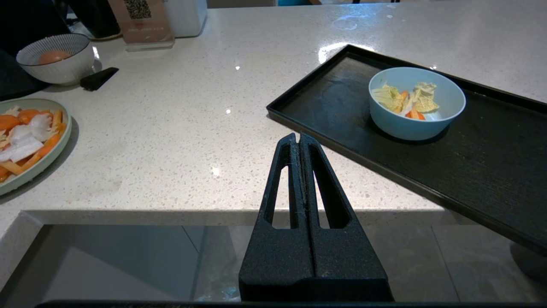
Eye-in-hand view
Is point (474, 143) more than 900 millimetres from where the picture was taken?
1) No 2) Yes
1) No
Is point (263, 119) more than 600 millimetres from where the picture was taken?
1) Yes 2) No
2) No
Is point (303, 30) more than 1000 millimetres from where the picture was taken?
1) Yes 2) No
2) No
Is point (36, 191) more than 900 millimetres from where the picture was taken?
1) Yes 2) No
2) No
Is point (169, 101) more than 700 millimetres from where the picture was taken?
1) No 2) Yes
1) No
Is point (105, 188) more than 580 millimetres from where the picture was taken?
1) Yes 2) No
2) No
